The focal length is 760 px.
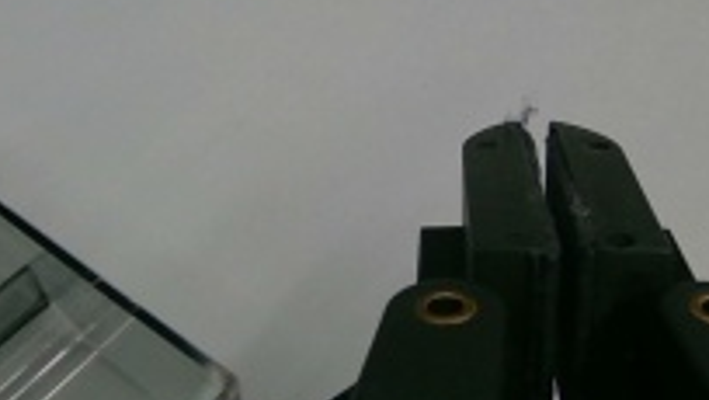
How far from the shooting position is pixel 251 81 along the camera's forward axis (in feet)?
0.81

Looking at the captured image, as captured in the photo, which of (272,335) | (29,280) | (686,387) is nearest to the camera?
(686,387)

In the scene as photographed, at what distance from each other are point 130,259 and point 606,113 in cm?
15.2

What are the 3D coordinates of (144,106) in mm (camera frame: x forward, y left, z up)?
(241, 63, 29)

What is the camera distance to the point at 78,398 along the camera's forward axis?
0.19 metres

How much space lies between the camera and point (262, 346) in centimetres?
19.8

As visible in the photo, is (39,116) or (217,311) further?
(39,116)

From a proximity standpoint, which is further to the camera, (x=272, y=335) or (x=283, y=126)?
(x=283, y=126)

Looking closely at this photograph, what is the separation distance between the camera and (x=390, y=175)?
228 mm

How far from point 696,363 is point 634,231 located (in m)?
0.02

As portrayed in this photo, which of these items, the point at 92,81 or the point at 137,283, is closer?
the point at 137,283

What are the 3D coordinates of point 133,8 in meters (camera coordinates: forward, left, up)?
(0.266, 0.074, 0.065)

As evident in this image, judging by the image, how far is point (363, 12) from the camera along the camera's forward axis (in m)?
0.27

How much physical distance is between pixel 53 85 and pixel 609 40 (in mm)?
186

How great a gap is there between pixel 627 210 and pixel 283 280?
137mm

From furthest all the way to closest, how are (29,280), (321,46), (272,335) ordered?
1. (321,46)
2. (272,335)
3. (29,280)

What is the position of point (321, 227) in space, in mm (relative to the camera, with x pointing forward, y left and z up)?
(217, 8, -7)

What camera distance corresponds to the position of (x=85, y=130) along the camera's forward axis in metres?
0.24

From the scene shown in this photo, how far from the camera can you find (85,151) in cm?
23.1

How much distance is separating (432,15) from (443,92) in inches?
1.47

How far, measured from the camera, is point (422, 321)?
0.231ft

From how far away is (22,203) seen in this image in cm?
22.1

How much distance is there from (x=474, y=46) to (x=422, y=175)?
0.197ft
